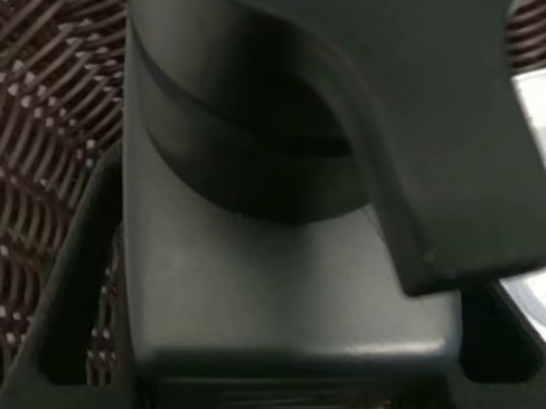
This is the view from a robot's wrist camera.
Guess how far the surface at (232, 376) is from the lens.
8.1 cm or so.

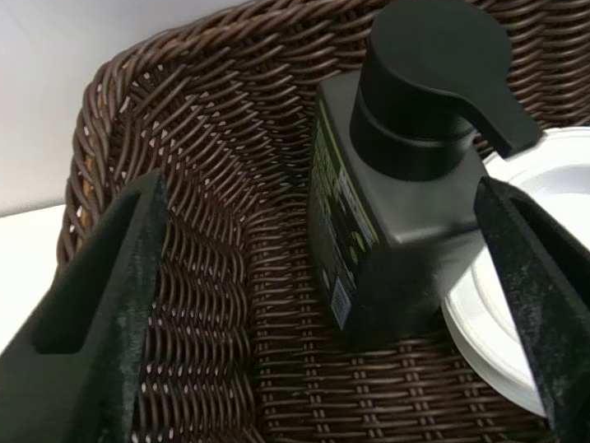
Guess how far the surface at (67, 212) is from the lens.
18.2 cm or so.

